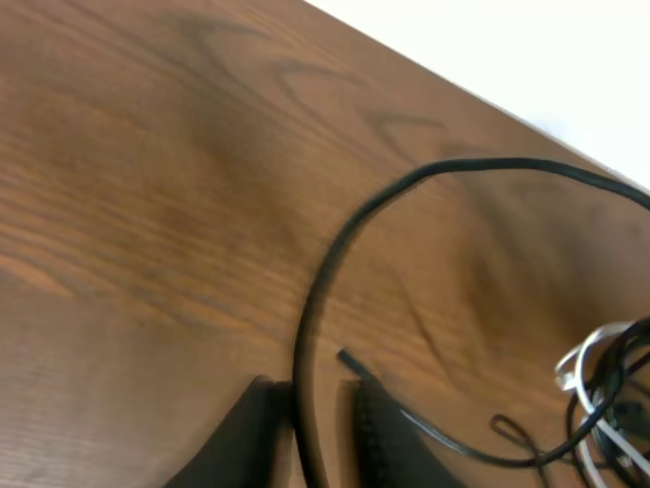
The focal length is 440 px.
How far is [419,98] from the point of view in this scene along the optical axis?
496mm

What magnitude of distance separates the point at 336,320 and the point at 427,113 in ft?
0.864

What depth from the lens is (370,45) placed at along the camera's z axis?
19.04 inches

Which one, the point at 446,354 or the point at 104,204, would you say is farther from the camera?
the point at 446,354

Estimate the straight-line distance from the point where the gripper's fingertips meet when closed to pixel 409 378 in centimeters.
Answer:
32.6

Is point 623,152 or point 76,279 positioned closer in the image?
point 76,279

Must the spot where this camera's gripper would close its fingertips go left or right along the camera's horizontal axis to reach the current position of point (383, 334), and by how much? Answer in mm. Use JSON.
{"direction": "right", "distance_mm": 56}

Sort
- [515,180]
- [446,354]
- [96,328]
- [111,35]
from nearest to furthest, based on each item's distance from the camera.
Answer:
[96,328] → [111,35] → [446,354] → [515,180]

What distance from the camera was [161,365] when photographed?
312mm

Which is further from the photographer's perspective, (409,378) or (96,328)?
(409,378)

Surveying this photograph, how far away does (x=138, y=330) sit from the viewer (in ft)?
1.019

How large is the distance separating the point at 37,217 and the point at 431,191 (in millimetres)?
357

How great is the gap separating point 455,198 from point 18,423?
1.402ft

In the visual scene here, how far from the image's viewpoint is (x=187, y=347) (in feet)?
1.059

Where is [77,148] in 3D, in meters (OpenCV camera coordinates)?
(-0.185, -0.071, 0.323)

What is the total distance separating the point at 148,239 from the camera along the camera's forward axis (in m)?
0.330

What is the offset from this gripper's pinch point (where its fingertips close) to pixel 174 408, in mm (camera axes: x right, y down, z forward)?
(-104, 83, 213)

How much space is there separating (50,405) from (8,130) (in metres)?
0.193

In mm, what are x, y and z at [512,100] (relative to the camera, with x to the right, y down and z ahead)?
(230, -175, 542)

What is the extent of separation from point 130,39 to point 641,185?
2.282 feet

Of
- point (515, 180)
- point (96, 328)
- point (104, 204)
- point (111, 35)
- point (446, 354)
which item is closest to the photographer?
point (96, 328)

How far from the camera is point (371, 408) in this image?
80 mm

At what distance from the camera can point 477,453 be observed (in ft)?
1.349

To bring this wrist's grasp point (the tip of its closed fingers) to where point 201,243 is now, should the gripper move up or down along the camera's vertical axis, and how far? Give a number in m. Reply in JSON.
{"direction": "up", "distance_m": 0.034}

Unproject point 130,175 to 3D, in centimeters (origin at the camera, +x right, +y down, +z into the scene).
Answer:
(-15.0, -5.3, 33.5)

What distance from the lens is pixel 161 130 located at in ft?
1.165

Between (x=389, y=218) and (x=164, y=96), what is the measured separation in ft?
0.760
